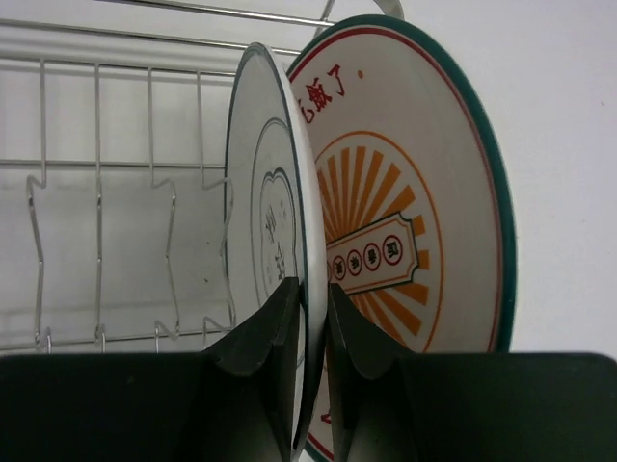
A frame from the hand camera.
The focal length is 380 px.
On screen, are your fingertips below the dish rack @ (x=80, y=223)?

yes

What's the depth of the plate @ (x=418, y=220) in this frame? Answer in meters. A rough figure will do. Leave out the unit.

0.14

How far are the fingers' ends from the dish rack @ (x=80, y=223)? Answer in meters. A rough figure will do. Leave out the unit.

0.19

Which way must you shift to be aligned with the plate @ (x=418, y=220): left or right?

right

